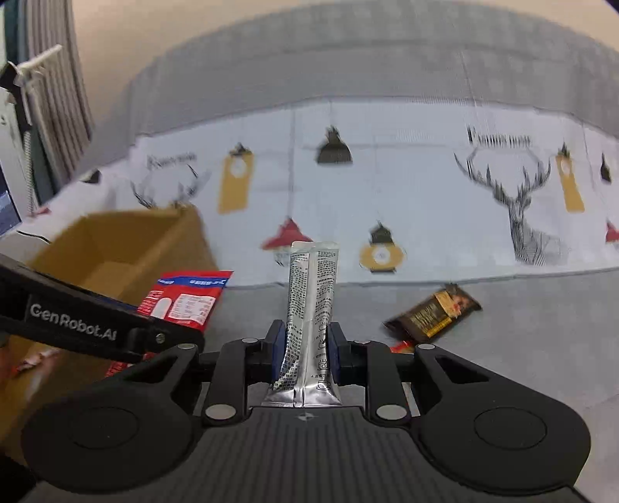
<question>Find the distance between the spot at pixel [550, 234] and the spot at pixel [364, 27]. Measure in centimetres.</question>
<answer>Looks like 49.1 cm.</answer>
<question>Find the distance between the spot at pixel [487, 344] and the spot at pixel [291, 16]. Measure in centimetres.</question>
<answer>Looks like 65.6 cm.</answer>
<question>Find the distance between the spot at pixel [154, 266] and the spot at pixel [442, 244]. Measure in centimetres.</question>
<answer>Looks like 35.2 cm.</answer>
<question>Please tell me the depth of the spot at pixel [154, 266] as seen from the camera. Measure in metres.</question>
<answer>About 0.246 m.</answer>
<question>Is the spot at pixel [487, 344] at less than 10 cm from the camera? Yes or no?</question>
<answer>No</answer>
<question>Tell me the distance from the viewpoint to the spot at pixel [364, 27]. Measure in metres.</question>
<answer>0.426 m or so.</answer>
